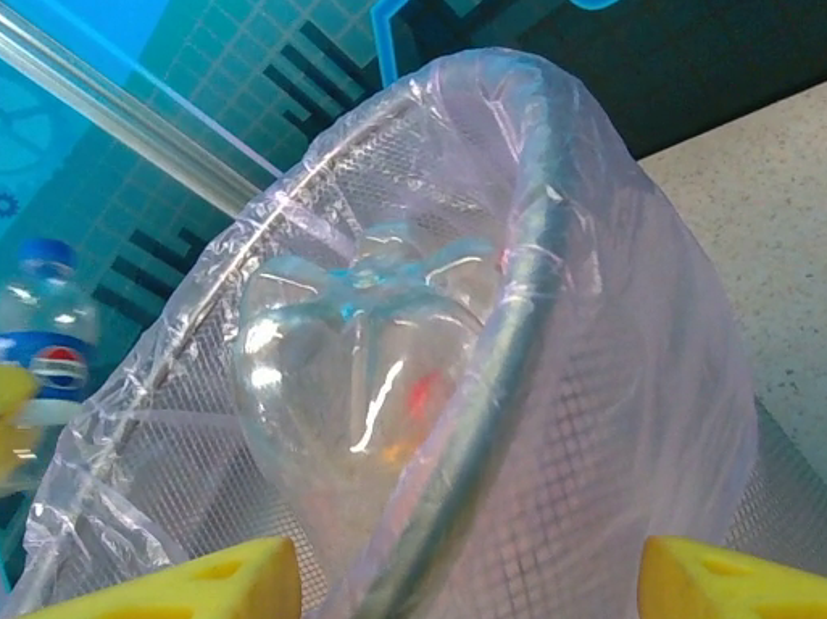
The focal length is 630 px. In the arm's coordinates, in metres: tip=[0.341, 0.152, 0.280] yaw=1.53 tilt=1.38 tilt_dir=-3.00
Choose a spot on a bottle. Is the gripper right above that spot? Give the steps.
Bottle: at (42, 316)
Going straight down, the gripper lands at: (468, 569)
Gap right in the picture ~ -0.292 m
Gap up in the picture ~ 0.247 m
Picture right, in the arm's axes = (cos(yaw), sin(yaw)) = (cos(1.53), sin(1.53)) = (0.041, 0.999)
Picture up, in the arm's axes = (-sin(yaw), cos(yaw)) = (-0.999, 0.041)
Move = gap right * picture right + gap up * picture up = -0.292 * (0.041, 0.999) + 0.247 * (-0.999, 0.041) = (-0.259, -0.282) m
Target = tip + move = (0.341, 0.152) + (-0.259, -0.282) = (0.082, -0.130) m
Length of the move = sqrt((-0.259)**2 + (-0.282)**2) = 0.383 m
Lined up (within 0.02 m)? 0.383 >= 0.02, so no
